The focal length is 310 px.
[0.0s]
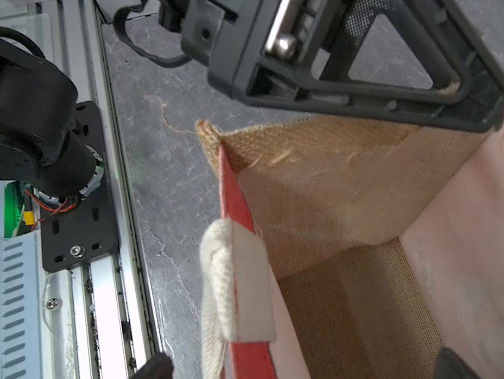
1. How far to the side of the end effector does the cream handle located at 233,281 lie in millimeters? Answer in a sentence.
My estimate is 23 millimetres to the left.
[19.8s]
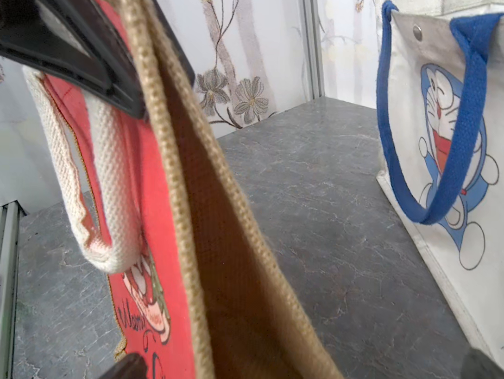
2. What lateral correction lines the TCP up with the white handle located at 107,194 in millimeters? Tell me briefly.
Roughly 81 millimetres to the left.
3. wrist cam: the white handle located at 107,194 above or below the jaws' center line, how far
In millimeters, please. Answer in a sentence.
Moving 30 millimetres up aligns it.
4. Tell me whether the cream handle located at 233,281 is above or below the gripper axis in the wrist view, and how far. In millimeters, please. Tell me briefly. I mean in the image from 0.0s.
About 15 millimetres up.
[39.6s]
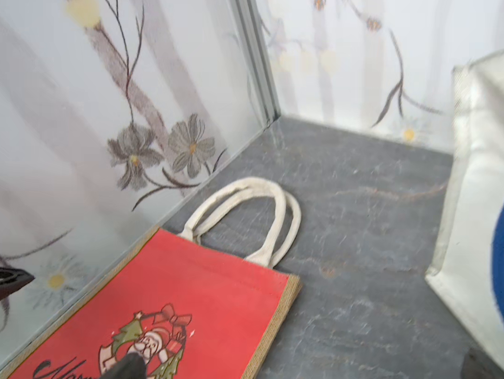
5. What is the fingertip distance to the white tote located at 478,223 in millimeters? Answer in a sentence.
It measures 234 millimetres.
